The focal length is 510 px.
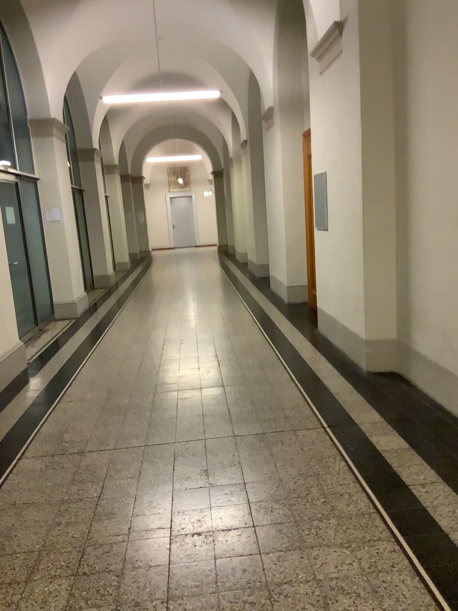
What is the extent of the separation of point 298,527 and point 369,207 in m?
2.76

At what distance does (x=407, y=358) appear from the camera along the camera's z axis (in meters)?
4.18

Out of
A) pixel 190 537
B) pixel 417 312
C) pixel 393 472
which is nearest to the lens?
pixel 190 537

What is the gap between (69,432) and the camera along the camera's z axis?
11.9 feet

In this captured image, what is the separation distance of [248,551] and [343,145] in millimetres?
3569

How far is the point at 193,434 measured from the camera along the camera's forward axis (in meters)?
3.47

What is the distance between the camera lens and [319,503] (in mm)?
2557

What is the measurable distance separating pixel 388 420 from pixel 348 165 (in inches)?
90.9

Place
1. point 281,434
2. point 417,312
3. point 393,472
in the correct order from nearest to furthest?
point 393,472 < point 281,434 < point 417,312

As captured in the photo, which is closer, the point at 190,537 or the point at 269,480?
the point at 190,537

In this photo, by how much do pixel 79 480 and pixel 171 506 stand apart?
65cm

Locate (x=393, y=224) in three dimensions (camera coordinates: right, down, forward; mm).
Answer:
(1387, -623, 4254)

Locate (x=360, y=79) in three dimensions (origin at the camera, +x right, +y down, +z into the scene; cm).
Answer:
(107, -178, 412)

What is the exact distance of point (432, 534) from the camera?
7.41ft

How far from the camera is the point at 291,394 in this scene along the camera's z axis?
4.09 m

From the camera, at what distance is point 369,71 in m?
4.07

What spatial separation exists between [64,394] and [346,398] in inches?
93.9

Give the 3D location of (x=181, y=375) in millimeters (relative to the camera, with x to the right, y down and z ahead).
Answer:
(-437, 710, 4750)

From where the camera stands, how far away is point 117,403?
4.12 meters

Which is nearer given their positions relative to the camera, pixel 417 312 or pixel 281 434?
pixel 281 434

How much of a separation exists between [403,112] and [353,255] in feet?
4.26

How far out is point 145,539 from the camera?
237 centimetres
